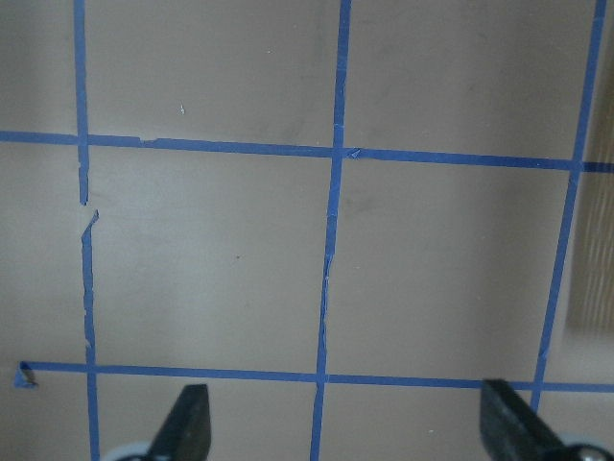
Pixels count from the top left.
How far is point (215, 173) located from point (33, 226)? Measure in mm. No need to be exact.
Answer: 189
How far is point (360, 90) located from point (570, 142)? Measure in mm. No need to be exact.
Answer: 213
How far is point (311, 133) located from point (27, 269)? Measure in mm. No need to be exact.
Answer: 316
Depth reading at point (360, 90)? Measure in mm. No need to be exact.
Answer: 421
Need depth of point (311, 133) from the camera. Measure in mm. No need to be exact.
Answer: 429
Distance of point (570, 142) from the lens? Measure in mm. No need to be exact.
Answer: 435
Depth estimate for point (27, 269), please. Measure in mm. No need to be exact.
Answer: 447
Point (72, 53) closer than 820 mm to the lens?
Answer: yes
